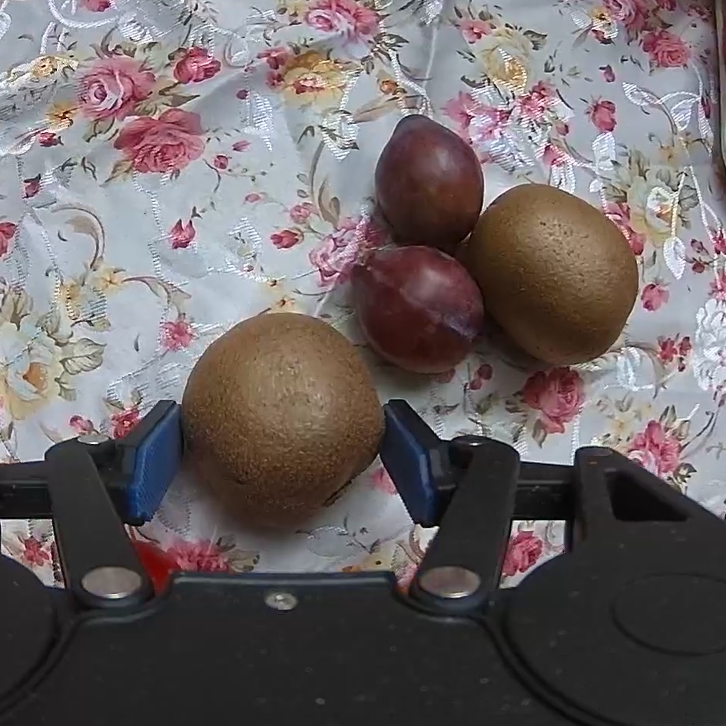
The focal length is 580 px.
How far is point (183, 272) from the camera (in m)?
0.18
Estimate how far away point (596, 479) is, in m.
0.08
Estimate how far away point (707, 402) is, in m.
0.18
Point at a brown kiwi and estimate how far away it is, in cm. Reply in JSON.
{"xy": [280, 408], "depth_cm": 12.4}
